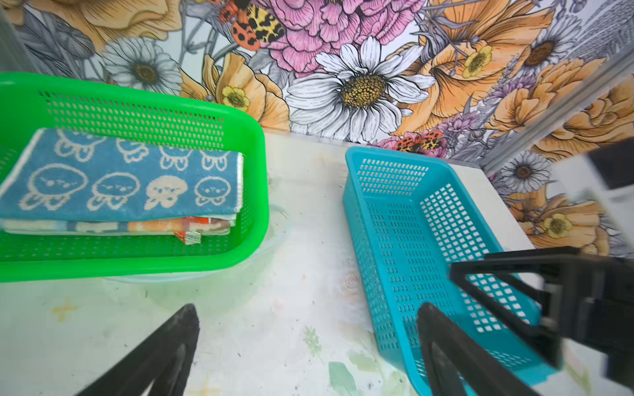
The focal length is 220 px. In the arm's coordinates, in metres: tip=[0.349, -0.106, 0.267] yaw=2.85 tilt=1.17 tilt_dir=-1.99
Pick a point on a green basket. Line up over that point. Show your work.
Green basket: pixel (150, 116)
Where the gripper would land: (249, 364)
Offset right in the picture ~ -0.215 m
Offset up in the picture ~ 0.300 m
Picture right, in the arm's axes = (cos(yaw), sin(yaw)) = (cos(2.85), sin(2.85)) = (-0.958, 0.287)
Picture up, in the arm's axes = (-sin(yaw), cos(yaw)) = (-0.287, -0.958)
Move = offset right * picture right + offset up * picture up = -0.215 * (-0.958, 0.287) + 0.300 * (-0.287, -0.958) = (0.120, -0.349) m
Goal = tip + move = (0.349, -0.106) + (0.120, -0.349) = (0.469, -0.455) m
Length of the move = sqrt(0.120**2 + (-0.349)**2) = 0.369 m
Already lined up (within 0.02 m)? 0.369 >= 0.02, so no
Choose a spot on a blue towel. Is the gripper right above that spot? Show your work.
Blue towel: pixel (80, 176)
Where the gripper would land: (249, 364)
Offset right in the picture ~ -0.255 m
Offset up in the picture ~ 0.181 m
Picture right, in the arm's axes = (cos(yaw), sin(yaw)) = (cos(2.85), sin(2.85)) = (-0.958, 0.287)
Picture up, in the arm's axes = (-sin(yaw), cos(yaw)) = (-0.287, -0.958)
Move = offset right * picture right + offset up * picture up = -0.255 * (-0.958, 0.287) + 0.181 * (-0.287, -0.958) = (0.192, -0.247) m
Goal = tip + move = (0.349, -0.106) + (0.192, -0.247) = (0.541, -0.353) m
Length of the move = sqrt(0.192**2 + (-0.247)**2) = 0.313 m
Lined up (within 0.02 m)? 0.313 >= 0.02, so no
